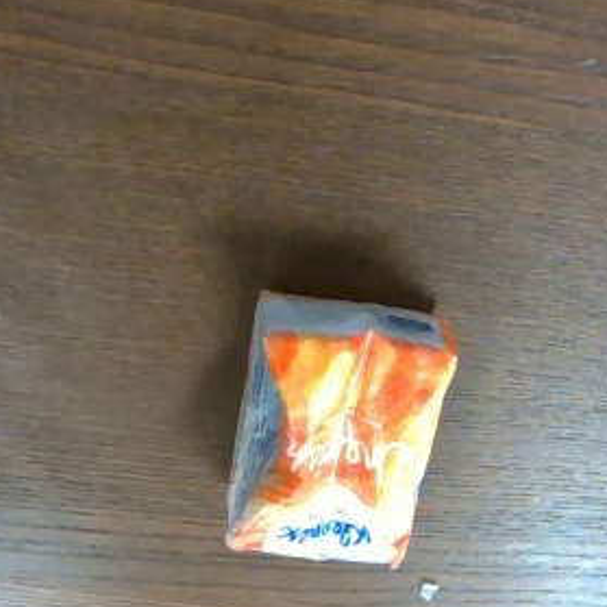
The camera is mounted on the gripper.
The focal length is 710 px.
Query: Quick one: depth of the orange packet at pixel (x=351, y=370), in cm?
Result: 17.5 centimetres.
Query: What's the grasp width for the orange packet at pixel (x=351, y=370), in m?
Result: 0.053 metres.
